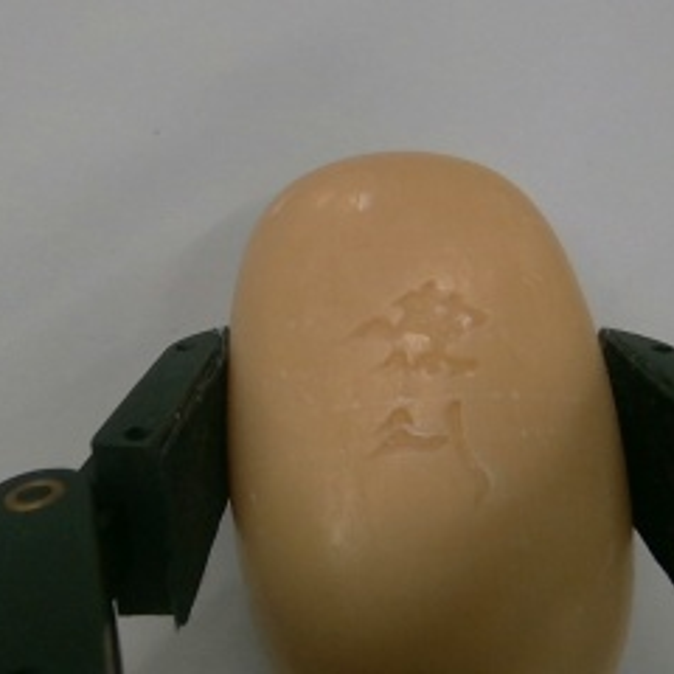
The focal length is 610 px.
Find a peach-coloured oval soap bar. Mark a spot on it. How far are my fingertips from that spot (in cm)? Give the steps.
Where the fingertips would meet: pixel (406, 372), depth ≈ 11.2 cm
Peach-coloured oval soap bar: pixel (431, 492), depth ≈ 7.3 cm
Forward = object depth − fingertip depth = 7.3 − 11.2 = -3.9 cm
Right of the fingertips ≈ -0.1 cm
Down from the fingertips ≈ 1.2 cm
Straight-line distance = √(forward² + right² + down²) = √((-3.9)² + (-0.1)² + 1.2²) = 4.1 cm
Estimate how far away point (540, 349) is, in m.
0.082
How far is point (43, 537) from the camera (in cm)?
5.9
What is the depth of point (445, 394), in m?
0.078
